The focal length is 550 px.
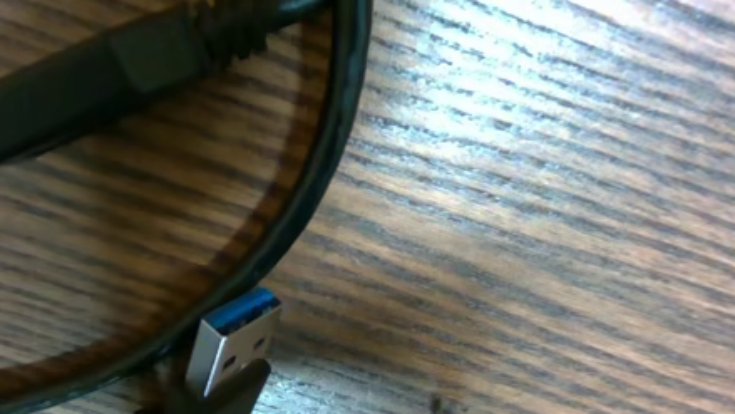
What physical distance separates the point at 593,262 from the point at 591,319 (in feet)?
0.03

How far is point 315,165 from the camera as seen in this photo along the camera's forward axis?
0.243 ft

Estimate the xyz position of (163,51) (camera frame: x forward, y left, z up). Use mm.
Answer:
(61, 23, 18)

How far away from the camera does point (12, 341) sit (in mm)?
82

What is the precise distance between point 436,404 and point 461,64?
5.5 centimetres

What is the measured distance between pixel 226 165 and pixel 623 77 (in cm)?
5.6

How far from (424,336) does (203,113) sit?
49 mm

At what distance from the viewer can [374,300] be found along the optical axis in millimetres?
86

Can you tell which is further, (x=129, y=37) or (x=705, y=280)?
(x=705, y=280)

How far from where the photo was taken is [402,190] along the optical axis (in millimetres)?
81

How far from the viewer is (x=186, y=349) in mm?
85

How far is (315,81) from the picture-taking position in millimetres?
75

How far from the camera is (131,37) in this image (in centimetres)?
5.9

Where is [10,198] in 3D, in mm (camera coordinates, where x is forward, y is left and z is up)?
(75, 53, 1)

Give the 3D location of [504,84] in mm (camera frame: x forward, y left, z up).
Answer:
(78, -18, 16)

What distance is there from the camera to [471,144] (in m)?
0.08

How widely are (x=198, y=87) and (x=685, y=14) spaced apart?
0.07 m

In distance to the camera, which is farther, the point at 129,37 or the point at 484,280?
the point at 484,280

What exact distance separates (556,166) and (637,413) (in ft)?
0.16

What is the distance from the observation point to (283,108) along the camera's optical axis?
75mm
